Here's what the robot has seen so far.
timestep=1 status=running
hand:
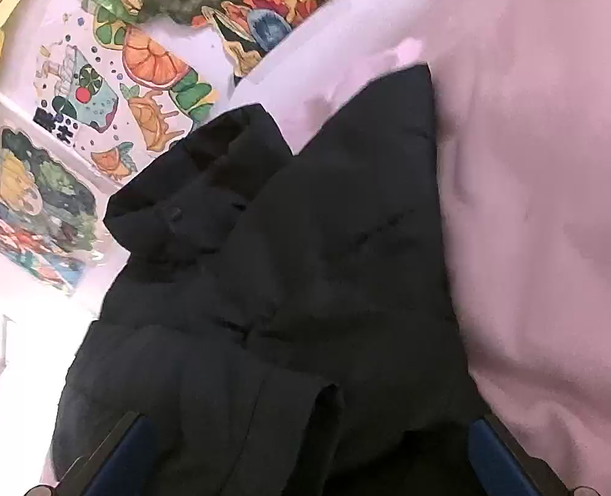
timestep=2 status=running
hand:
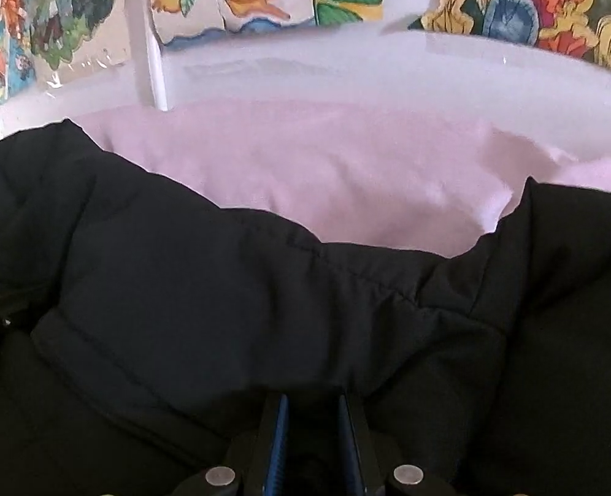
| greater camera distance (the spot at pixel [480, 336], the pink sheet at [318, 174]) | The pink sheet at [318, 174]. |
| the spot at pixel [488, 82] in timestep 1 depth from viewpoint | 172 millimetres. |
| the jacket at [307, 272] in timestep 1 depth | 218 millimetres. |
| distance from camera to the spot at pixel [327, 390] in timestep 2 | 107 millimetres. |
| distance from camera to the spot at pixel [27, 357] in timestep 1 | 1299 millimetres. |
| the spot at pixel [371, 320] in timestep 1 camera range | 166 millimetres. |
